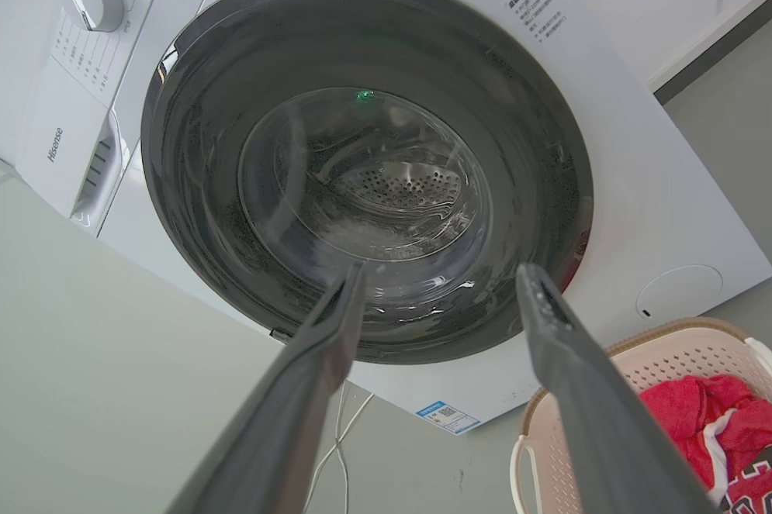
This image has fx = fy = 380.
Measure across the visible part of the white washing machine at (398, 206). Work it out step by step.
True size ≈ 86.0 cm
Edge pixels: (54, 206), (731, 206)
Size in the image = 731 - 54 = 677 px
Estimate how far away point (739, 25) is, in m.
0.82
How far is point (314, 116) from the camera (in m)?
0.41
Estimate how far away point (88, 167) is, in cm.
45.6
